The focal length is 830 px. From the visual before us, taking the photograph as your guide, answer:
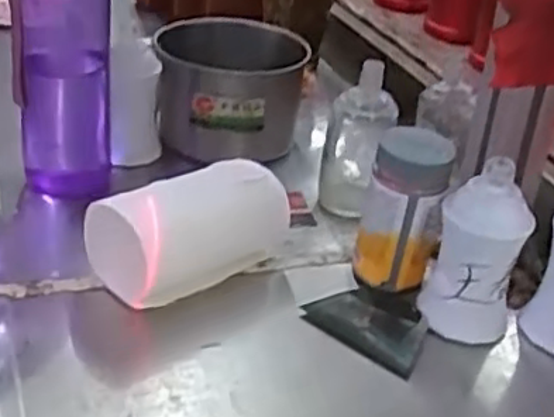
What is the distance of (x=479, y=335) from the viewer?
0.55 meters

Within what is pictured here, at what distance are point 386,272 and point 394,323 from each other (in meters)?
0.04

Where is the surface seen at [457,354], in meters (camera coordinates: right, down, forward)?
(0.119, 0.097, 0.559)

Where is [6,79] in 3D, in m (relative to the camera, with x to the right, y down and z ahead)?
(-0.341, -0.163, 1.018)

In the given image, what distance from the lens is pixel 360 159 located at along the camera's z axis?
669 millimetres

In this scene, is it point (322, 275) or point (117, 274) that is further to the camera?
point (322, 275)

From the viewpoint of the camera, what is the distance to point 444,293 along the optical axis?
545 millimetres

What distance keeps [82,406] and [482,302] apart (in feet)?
0.86

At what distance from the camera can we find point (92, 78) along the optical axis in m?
0.62

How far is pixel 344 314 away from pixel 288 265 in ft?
0.21

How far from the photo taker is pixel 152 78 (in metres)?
0.68

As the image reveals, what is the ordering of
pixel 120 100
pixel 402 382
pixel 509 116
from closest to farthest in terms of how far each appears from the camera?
pixel 402 382 < pixel 509 116 < pixel 120 100

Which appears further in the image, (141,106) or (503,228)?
(141,106)

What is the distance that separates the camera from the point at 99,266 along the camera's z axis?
53.8cm

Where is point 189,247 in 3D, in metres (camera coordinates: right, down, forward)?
(-0.059, 0.026, 0.551)

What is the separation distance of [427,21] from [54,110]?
538 millimetres

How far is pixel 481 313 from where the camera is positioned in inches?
21.58

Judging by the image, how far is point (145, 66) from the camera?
67.9 centimetres

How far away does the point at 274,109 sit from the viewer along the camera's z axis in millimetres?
700

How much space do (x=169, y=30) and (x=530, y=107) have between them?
1.152 ft

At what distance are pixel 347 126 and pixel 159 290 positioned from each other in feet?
0.70

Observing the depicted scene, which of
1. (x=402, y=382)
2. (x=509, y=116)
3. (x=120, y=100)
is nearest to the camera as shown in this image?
(x=402, y=382)

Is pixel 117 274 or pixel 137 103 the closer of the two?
pixel 117 274
